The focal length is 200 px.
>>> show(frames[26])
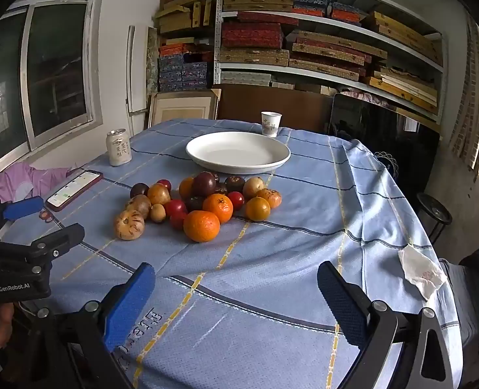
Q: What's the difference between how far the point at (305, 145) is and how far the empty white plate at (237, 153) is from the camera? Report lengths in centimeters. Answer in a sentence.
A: Compared with the empty white plate at (237, 153), the point at (305, 145) is farther from the lens by 12.2 cm.
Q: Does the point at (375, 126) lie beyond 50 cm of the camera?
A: Yep
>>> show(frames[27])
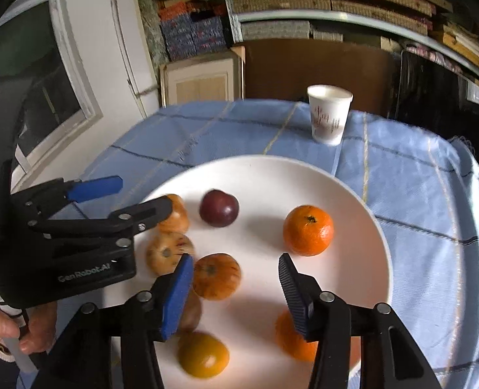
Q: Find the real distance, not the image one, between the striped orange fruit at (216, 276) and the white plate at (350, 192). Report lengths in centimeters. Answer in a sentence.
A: The striped orange fruit at (216, 276) and the white plate at (350, 192) are 14.9 cm apart.
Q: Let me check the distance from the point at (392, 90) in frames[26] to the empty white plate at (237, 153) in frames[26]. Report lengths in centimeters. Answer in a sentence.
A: The vector from the point at (392, 90) in frames[26] to the empty white plate at (237, 153) in frames[26] has a length of 138.4 cm.
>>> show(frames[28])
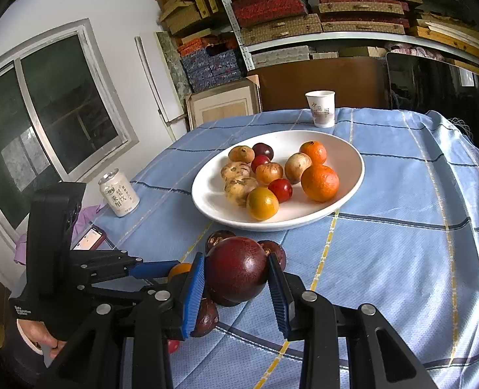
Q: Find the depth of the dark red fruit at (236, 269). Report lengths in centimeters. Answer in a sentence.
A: The estimated depth of the dark red fruit at (236, 269) from the camera is 10.4 cm.
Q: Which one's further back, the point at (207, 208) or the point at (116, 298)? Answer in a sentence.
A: Measured from the camera, the farther of the point at (207, 208) and the point at (116, 298) is the point at (207, 208).
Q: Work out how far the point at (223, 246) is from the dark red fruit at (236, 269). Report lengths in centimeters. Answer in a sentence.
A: The Euclidean distance from the point at (223, 246) to the dark red fruit at (236, 269) measures 1.7 cm.
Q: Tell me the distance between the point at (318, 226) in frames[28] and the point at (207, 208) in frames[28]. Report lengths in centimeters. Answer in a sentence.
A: The distance from the point at (318, 226) in frames[28] to the point at (207, 208) in frames[28] is 14.0 cm.
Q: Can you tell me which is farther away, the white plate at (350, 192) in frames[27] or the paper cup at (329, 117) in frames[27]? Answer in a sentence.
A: Checking the white plate at (350, 192) in frames[27] against the paper cup at (329, 117) in frames[27], the farther from the camera turns out to be the paper cup.
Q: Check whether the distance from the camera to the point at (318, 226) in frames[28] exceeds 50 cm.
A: Nope
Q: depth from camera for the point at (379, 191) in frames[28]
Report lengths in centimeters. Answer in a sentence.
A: As far as I can tell, the point at (379, 191) in frames[28] is 23.0 cm from the camera.
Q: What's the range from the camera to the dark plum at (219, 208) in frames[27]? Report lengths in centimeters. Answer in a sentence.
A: The dark plum at (219, 208) in frames[27] is at a depth of 18.8 cm.
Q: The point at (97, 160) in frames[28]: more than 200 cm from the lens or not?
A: Nope
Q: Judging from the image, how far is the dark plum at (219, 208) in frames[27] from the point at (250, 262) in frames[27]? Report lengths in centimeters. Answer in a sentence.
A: The distance from the dark plum at (219, 208) in frames[27] to the point at (250, 262) in frames[27] is 5.8 cm.
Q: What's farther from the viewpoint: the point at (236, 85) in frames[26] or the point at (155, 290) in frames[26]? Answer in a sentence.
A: Depth comparison of the point at (236, 85) in frames[26] and the point at (155, 290) in frames[26]: the farther is the point at (236, 85) in frames[26].
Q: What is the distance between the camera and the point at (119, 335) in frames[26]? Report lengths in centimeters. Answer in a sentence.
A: The point at (119, 335) in frames[26] is at a depth of 5.6 cm.
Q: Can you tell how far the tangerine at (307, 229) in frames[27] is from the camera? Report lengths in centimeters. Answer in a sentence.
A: The tangerine at (307, 229) in frames[27] appears at a camera distance of 15.2 cm.
